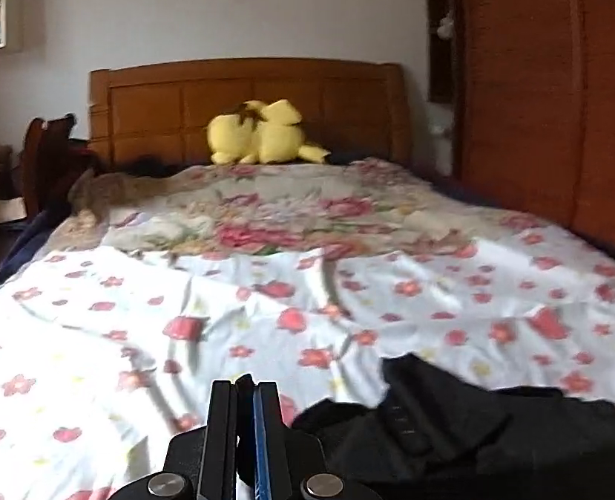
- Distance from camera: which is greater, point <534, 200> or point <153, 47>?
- point <153, 47>
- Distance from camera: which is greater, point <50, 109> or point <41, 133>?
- point <50, 109>
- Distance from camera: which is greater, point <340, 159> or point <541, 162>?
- point <340, 159>
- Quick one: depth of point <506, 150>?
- 1.55m
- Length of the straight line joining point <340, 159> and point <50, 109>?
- 1.32m
